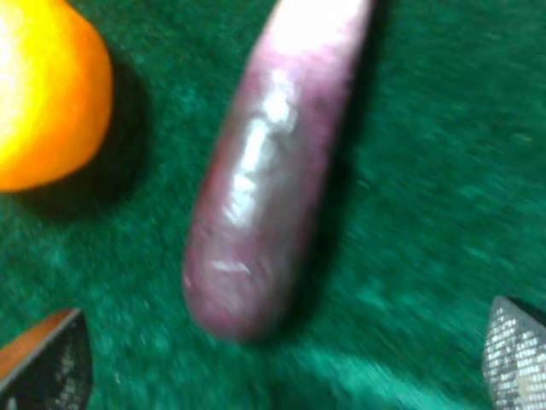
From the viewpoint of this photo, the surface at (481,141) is 190 mm away.
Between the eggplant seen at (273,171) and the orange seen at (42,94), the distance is 75 mm.
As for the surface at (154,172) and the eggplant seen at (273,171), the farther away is the surface at (154,172).
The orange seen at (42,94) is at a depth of 162 mm.
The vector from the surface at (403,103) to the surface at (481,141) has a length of 31 mm.
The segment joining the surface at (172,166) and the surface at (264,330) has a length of 78 mm.
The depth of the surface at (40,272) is 214 mm.
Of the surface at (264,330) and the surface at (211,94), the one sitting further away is the surface at (211,94).
